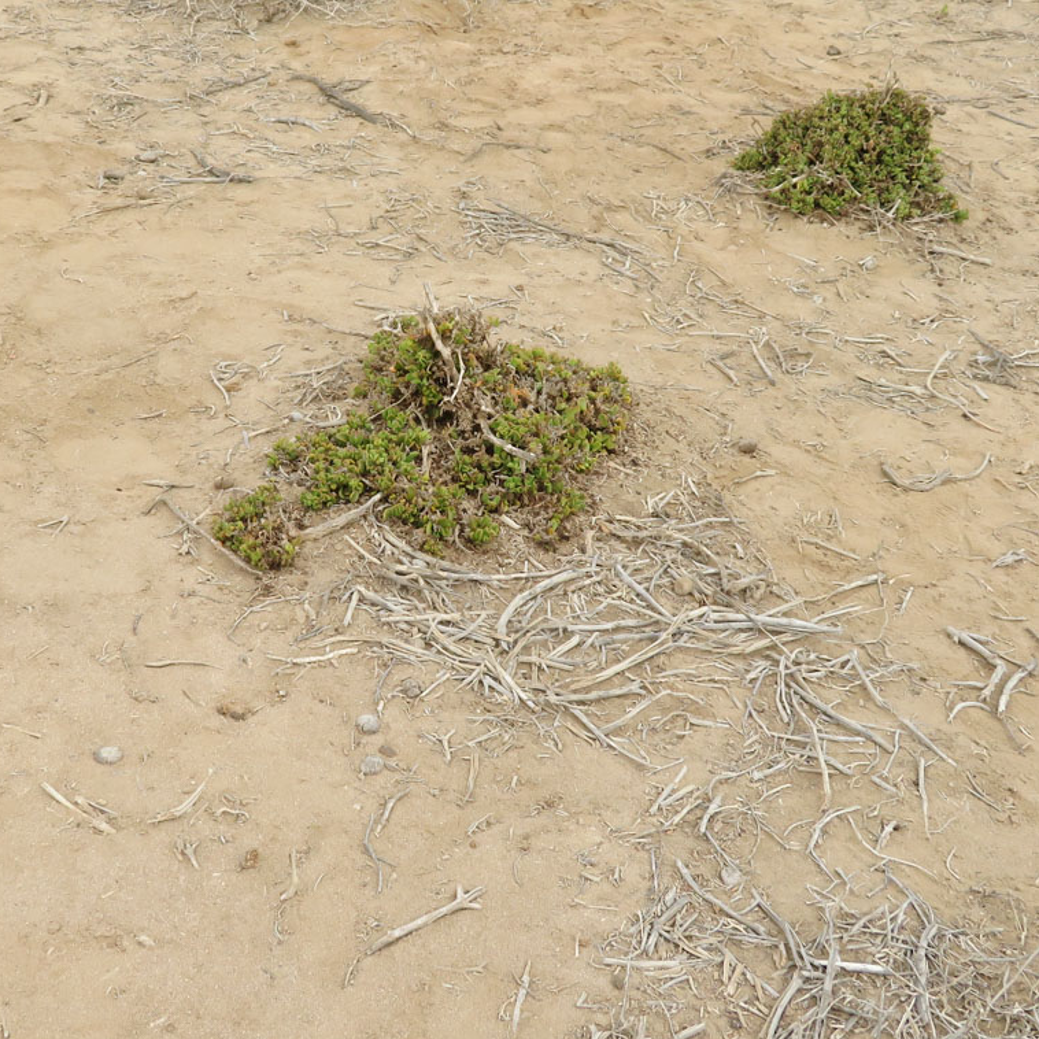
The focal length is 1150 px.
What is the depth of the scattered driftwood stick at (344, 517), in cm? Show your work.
Edge pixels: (297, 540), (382, 499)
Physical span ≈ 21.8 cm
Span in the image = √((382 - 297)² + (540 - 499)²) = 94 px
Distance = focal length × physical span / span in the image = 1150 × 21.8 / 94 = 266.7 cm
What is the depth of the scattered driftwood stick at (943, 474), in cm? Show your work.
Edge pixels: (882, 473), (990, 465)
Physical span ≈ 28.0 cm
Span in the image = √((990 - 882)² + (473 - 465)²) = 108 px
Distance = focal length × physical span / span in the image = 1150 × 28.0 / 108 = 298.1 cm
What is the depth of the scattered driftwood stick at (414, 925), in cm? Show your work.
Edge pixels: (358, 958), (481, 904)
Physical span ≈ 22.7 cm
Span in the image = √((481 - 358)² + (958 - 904)²) = 134 px
Distance = focal length × physical span / span in the image = 1150 × 22.7 / 134 = 194.8 cm
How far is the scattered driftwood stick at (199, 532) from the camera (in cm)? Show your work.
Edge pixels: (157, 497), (253, 575)
Physical span ≈ 28.0 cm
Span in the image = √((253 - 157)² + (575 - 497)²) = 124 px
Distance = focal length × physical span / span in the image = 1150 × 28.0 / 124 = 259.7 cm
